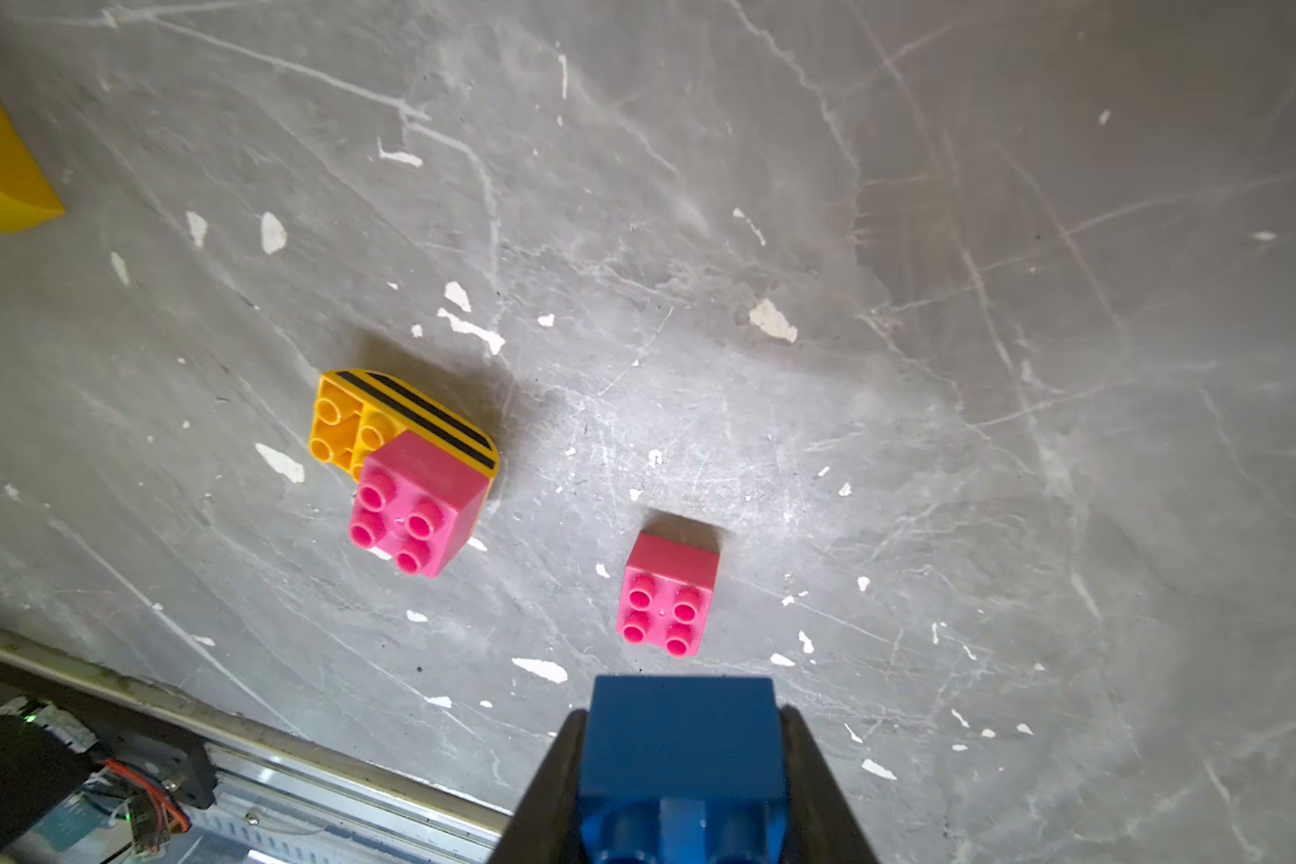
Input: How do the pink square brick near x=670, y=576 and the blue square lego brick near x=684, y=735 compare, which is closer to the camera?
Output: blue square lego brick
Input: Does the pink square brick near x=670, y=576 measure less than 50 mm from side to side? Yes or no?
Output: yes
Input: how long the blue square lego brick near x=684, y=735 in real life
I need it in mm. Just the number.
Output: 31
